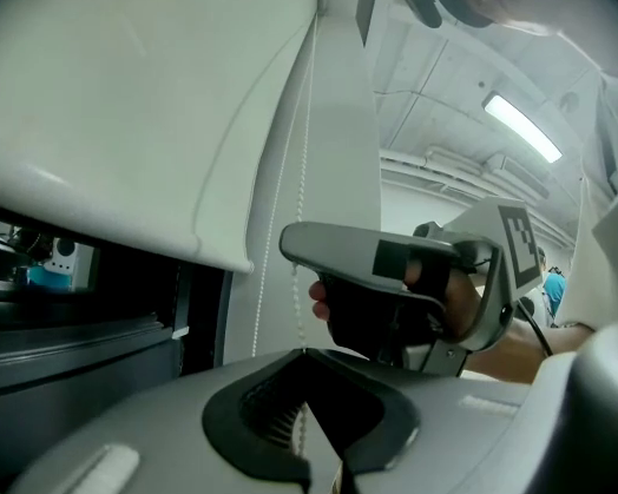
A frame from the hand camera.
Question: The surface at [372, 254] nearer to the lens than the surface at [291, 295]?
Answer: Yes

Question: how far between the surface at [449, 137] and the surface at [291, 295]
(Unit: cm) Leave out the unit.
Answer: 245.9

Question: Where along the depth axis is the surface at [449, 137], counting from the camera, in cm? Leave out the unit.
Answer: 155.4

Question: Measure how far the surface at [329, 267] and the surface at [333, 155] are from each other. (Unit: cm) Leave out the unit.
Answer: 29.1

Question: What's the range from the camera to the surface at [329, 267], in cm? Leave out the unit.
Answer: 9.5

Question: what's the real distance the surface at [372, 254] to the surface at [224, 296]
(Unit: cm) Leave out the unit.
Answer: 22.5

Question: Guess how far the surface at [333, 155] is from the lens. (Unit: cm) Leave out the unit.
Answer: 31.8

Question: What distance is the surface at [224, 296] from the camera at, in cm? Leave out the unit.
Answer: 23.8

